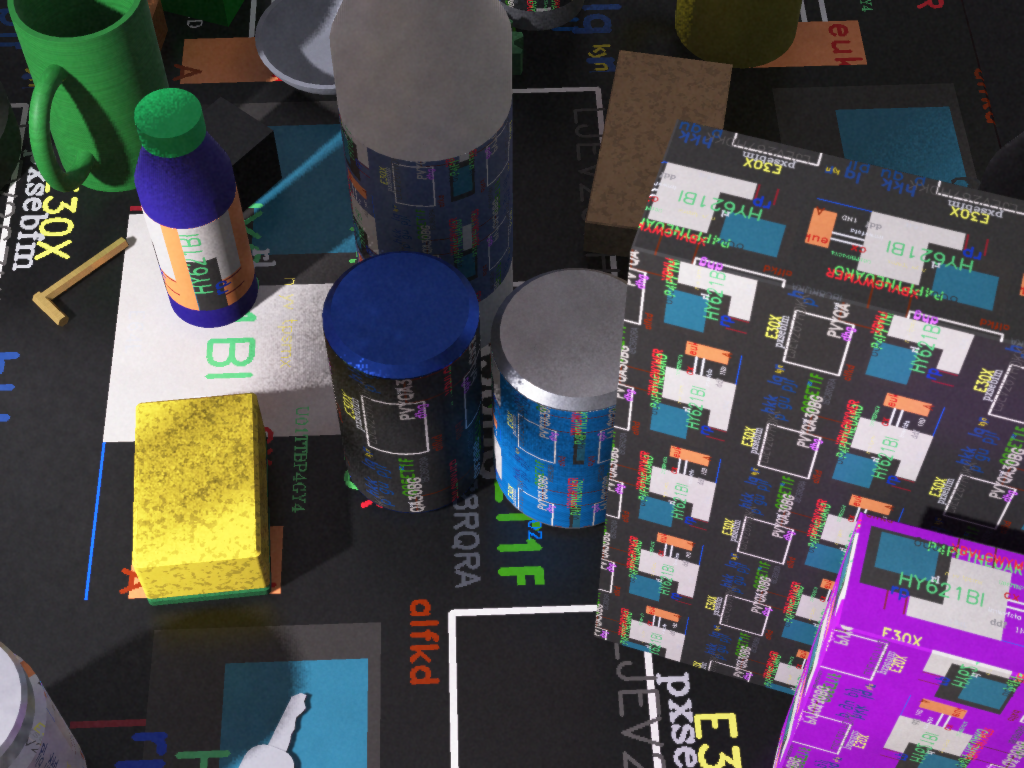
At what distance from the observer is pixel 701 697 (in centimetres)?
72.4

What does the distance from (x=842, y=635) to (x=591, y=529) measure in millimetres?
249

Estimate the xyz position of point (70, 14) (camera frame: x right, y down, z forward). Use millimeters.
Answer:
(-229, -191, 854)

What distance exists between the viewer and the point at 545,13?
0.94 metres

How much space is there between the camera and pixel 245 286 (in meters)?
0.82

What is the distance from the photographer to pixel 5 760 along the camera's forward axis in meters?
0.61

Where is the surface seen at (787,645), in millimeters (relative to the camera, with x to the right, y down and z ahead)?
(115, 109, 686)

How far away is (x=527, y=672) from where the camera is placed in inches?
28.75

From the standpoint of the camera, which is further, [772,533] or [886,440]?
[772,533]

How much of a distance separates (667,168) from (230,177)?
0.31 metres

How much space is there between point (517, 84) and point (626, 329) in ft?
1.36

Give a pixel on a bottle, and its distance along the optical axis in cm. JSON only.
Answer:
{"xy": [193, 211], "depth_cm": 75.7}

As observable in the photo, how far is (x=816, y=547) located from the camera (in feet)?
2.01

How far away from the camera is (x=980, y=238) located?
0.50 m

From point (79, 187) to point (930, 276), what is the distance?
532 millimetres

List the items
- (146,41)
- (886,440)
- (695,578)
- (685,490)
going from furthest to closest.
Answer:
(146,41)
(695,578)
(685,490)
(886,440)

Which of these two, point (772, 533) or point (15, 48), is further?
point (15, 48)

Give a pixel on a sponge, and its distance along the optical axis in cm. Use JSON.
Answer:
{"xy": [201, 499], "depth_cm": 73.3}

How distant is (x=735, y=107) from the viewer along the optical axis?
0.91 m
